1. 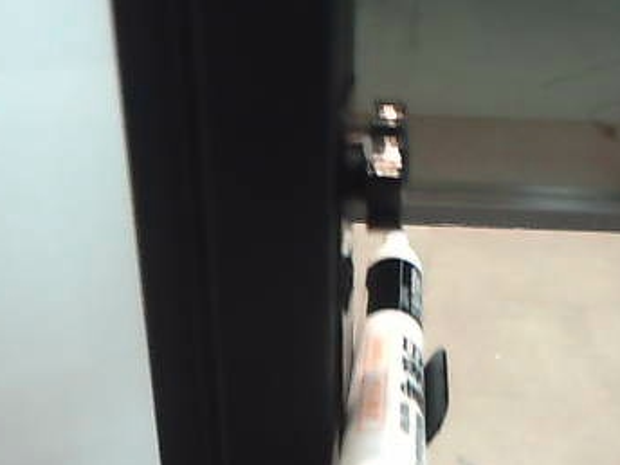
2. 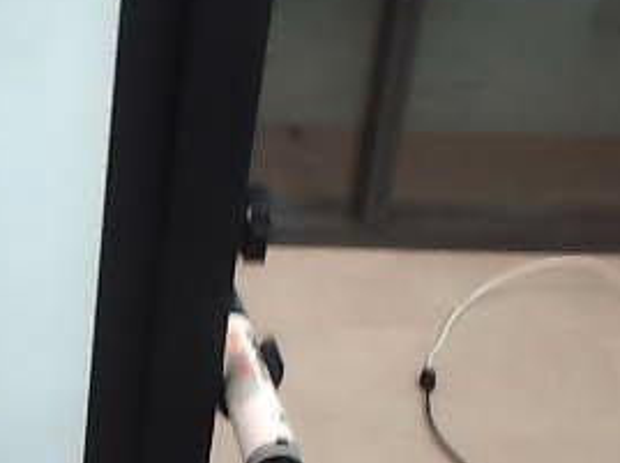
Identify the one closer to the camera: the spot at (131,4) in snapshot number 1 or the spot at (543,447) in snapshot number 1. the spot at (131,4) in snapshot number 1
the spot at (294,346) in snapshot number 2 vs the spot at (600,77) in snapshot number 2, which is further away the spot at (600,77) in snapshot number 2
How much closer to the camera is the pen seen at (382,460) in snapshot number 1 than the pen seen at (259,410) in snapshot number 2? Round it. 15 centimeters
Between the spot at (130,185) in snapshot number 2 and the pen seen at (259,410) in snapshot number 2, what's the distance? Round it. 7 centimeters
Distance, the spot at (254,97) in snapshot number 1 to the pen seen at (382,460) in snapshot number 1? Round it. 6 centimeters
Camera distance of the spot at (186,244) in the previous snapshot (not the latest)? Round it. 14 centimeters
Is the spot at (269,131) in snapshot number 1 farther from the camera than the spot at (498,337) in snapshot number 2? no
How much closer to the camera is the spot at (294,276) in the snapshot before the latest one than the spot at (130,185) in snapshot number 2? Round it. 14 centimeters
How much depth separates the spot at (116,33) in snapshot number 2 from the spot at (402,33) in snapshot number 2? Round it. 175 centimeters
